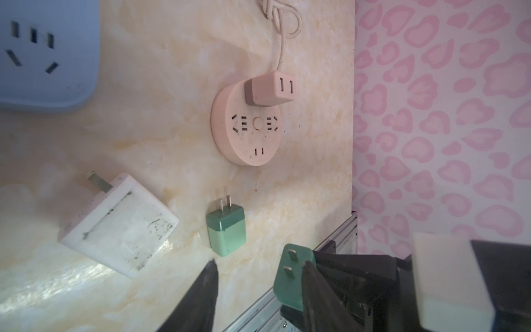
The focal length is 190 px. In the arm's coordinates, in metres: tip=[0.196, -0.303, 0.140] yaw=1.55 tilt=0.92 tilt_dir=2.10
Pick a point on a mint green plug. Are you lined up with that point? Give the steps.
Mint green plug: pixel (225, 220)
Spot straight below the gripper: (174, 224)
Error right in the image ≈ 0.057 m
Error up in the image ≈ -0.012 m, after correcting for the viewing angle (in raw pixels, the point is above the landing spot)
Image right, in the arm's axes = (cos(yaw), sin(yaw)) = (cos(1.55), sin(1.55)) = (0.021, 1.000)
Image up, in the arm's axes = (-sin(yaw), cos(yaw)) = (-1.000, 0.021)
Move = error right × image right + error up × image up = 0.057 × (0.021, 1.000) + (-0.012) × (-1.000, 0.021) = (0.013, 0.057) m
Goal = tip + move = (0.196, -0.303) + (0.013, 0.057) = (0.209, -0.246) m
Distance to move = √(0.013² + 0.057²) = 0.058 m
Lined up (within 0.02 m)? 0.058 ≥ 0.02, so no
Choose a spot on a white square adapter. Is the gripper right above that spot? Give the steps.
White square adapter: pixel (119, 231)
Spot straight below the gripper: (174, 224)
Error right in the image ≈ -0.039 m
Error up in the image ≈ 0.005 m, after correcting for the viewing angle (in raw pixels, the point is below the landing spot)
Image right, in the arm's axes = (cos(yaw), sin(yaw)) = (cos(1.55), sin(1.55)) = (0.021, 1.000)
Image up, in the arm's axes = (-sin(yaw), cos(yaw)) = (-1.000, 0.021)
Move = error right × image right + error up × image up = -0.039 × (0.021, 1.000) + 0.005 × (-1.000, 0.021) = (-0.006, -0.039) m
Goal = tip + move = (0.196, -0.303) + (-0.006, -0.039) = (0.190, -0.342) m
Distance to move = √((-0.006)² + (-0.039)²) = 0.039 m
Lined up (within 0.02 m)? 0.039 ≥ 0.02, so no
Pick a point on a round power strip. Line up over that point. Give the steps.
Round power strip: pixel (246, 127)
Spot straight below the gripper: (174, 224)
Error right in the image ≈ 0.085 m
Error up in the image ≈ 0.088 m
Image right, in the arm's axes = (cos(yaw), sin(yaw)) = (cos(1.55), sin(1.55)) = (0.021, 1.000)
Image up, in the arm's axes = (-sin(yaw), cos(yaw)) = (-1.000, 0.021)
Move = error right × image right + error up × image up = 0.085 × (0.021, 1.000) + 0.088 × (-1.000, 0.021) = (-0.086, 0.087) m
Goal = tip + move = (0.196, -0.303) + (-0.086, 0.087) = (0.110, -0.216) m
Distance to move = √((-0.086)² + 0.087²) = 0.122 m
Already lined up (within 0.02 m)? 0.122 ≥ 0.02, so no
